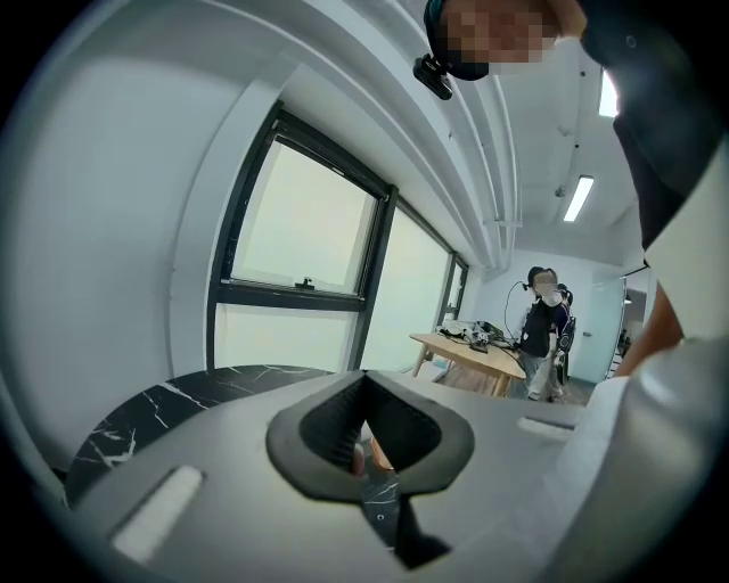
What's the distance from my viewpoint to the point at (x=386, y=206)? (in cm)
About 113.8 centimetres

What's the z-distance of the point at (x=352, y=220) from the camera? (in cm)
About 106.9 centimetres

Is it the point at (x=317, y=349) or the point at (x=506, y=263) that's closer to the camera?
The point at (x=317, y=349)

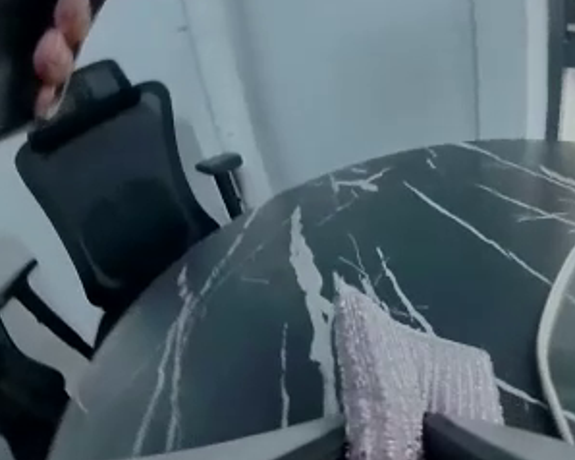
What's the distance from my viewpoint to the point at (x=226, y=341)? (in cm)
About 20.2 centimetres

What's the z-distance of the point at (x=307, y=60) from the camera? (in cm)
About 74.0 centimetres

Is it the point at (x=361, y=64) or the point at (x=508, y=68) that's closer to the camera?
The point at (x=508, y=68)

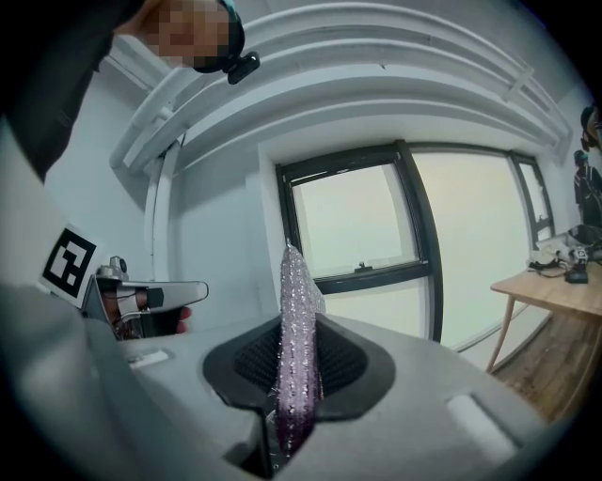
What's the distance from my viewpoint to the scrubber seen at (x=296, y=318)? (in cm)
About 8.8 centimetres

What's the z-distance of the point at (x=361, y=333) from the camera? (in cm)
About 6.8 centimetres

